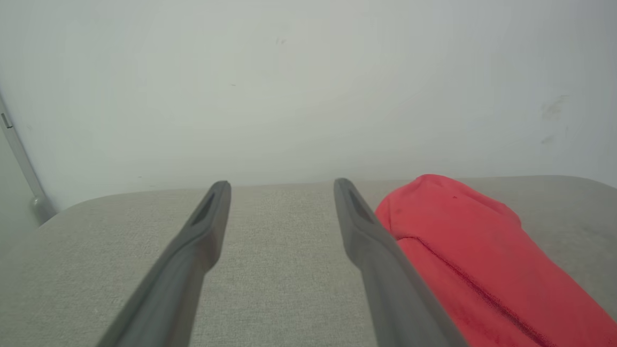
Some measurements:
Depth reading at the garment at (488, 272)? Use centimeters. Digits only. 24.6
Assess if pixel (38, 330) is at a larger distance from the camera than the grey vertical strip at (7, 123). no
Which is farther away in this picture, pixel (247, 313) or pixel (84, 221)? pixel (84, 221)
